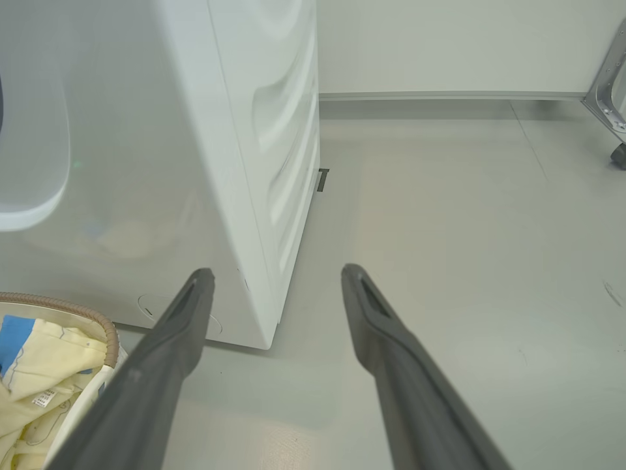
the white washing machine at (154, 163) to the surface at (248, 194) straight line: 3.2 inches.
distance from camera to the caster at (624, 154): 26.4 inches.
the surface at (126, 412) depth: 2.3 inches.
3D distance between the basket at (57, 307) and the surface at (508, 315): 23.0 inches.
